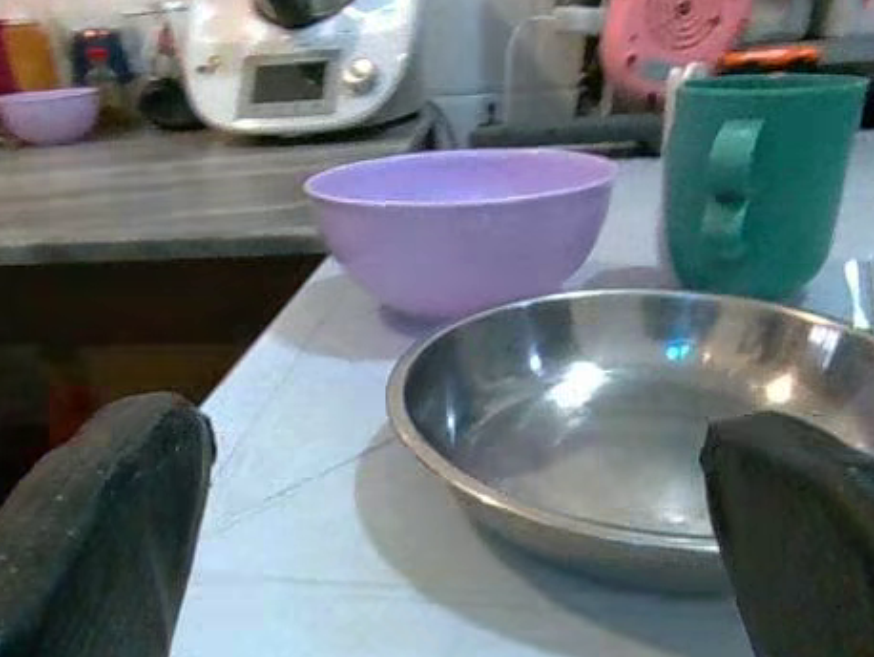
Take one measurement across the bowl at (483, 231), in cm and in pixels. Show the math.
True span ≈ 12.1 cm
Opposite edges: (329, 243), (601, 223)
Span in the image = √((601 - 329)² + (243 - 223)²) = 273 px
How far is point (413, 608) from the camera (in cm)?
19.5
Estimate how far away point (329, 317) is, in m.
0.39
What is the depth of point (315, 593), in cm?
20.2
